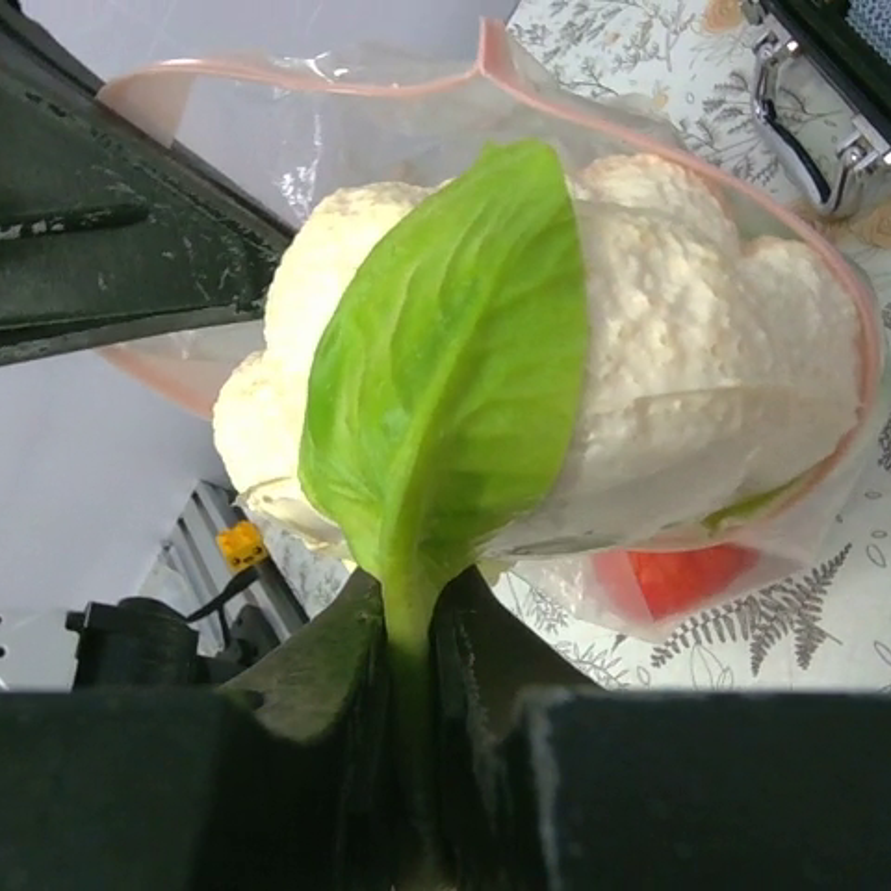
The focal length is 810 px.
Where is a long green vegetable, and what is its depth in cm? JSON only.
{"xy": [451, 351], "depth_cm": 8.9}
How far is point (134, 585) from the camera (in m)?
0.798
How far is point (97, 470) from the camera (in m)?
0.734
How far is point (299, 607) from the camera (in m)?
0.569
